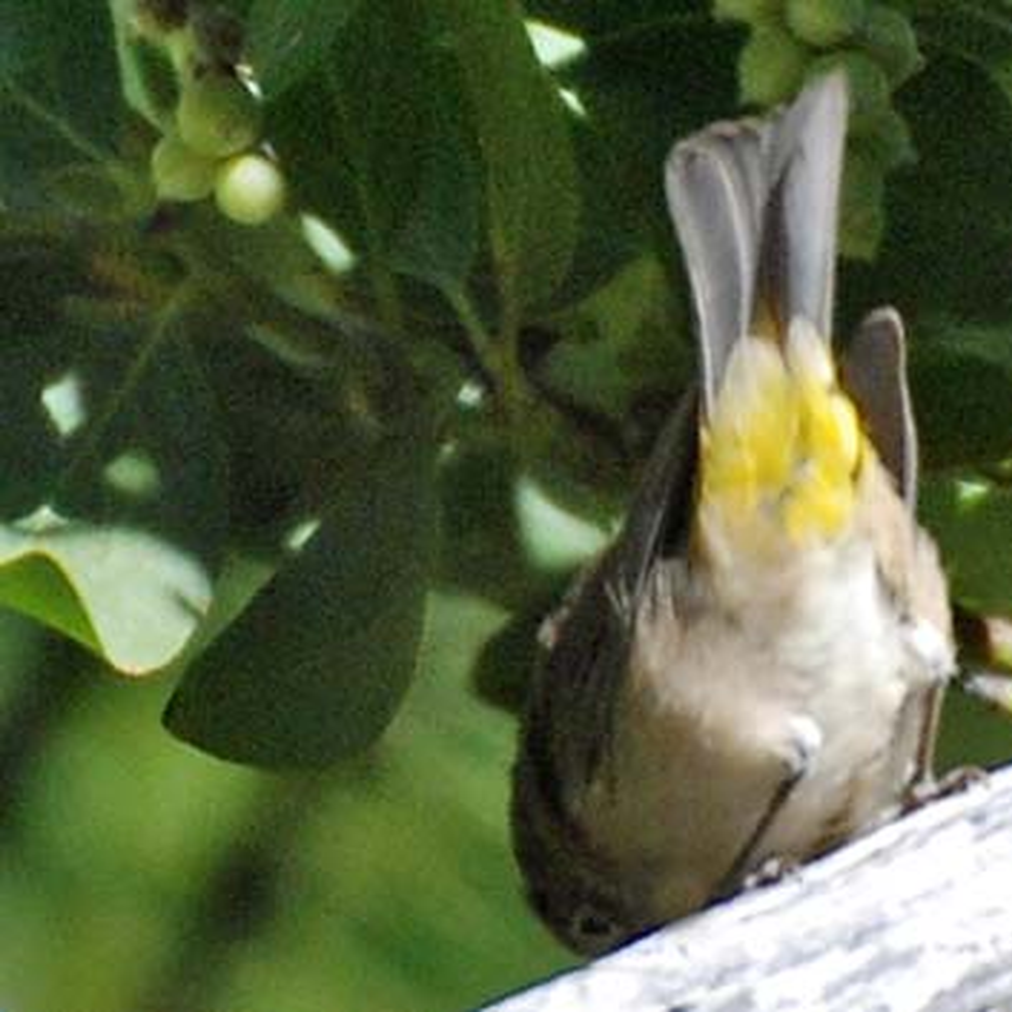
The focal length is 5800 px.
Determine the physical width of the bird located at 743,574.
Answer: 4.4 cm
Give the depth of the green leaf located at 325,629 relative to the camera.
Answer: 70.1 cm
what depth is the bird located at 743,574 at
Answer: 73.2 cm
